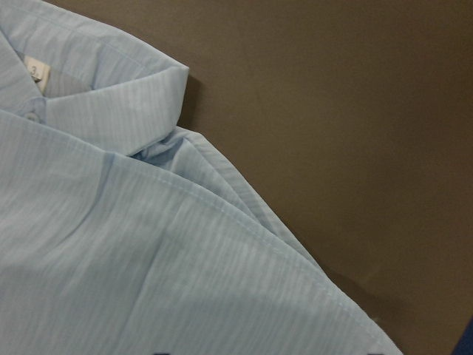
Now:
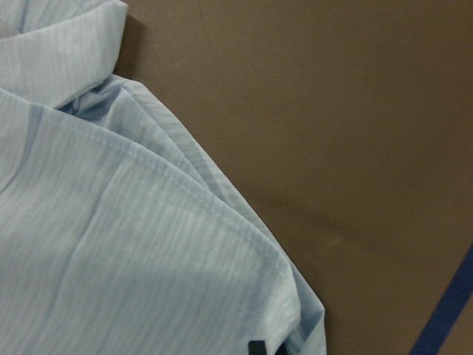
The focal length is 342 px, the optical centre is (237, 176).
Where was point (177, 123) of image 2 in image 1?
[231, 168]
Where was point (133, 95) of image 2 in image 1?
[195, 145]
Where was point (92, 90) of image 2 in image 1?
[160, 142]
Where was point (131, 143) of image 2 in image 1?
[193, 184]
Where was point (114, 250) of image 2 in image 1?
[179, 278]
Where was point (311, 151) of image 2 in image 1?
[349, 192]
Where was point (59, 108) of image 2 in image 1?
[130, 156]
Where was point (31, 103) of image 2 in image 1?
[104, 151]
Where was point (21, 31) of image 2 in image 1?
[93, 87]
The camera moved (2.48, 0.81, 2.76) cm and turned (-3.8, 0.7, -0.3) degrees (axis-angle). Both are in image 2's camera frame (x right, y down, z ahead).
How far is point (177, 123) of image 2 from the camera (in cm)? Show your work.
In image 1: (231, 168)
Lens distortion: small
Corrected for the turn = (231, 168) rotated by (3.8, -0.7, 0.3) degrees = (227, 145)
Shift in x = 227 - 177 = 50 px
Pixels from centre = 227 - 237 = -10 px
Depth = (focal length * move right - pixels from centre * move ahead) / shift = (342 * 2.48 - (-10) * 2.76) / 50 = (848.16 - (-27.6)) / 50 = 875.76 / 50 = 17.5 cm
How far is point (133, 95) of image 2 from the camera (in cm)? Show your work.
In image 1: (195, 145)
Lens distortion: small
Corrected for the turn = (195, 145) rotated by (3.8, -0.7, 0.3) degrees = (191, 122)
Shift in x = 191 - 133 = 58 px
Pixels from centre = 191 - 237 = -46 px
Depth = (focal length * move right - pixels from centre * move ahead) / shift = (342 * 2.48 - (-46) * 2.76) / 58 = (848.16 - (-126.96)) / 58 = 975.12 / 58 = 16.8 cm
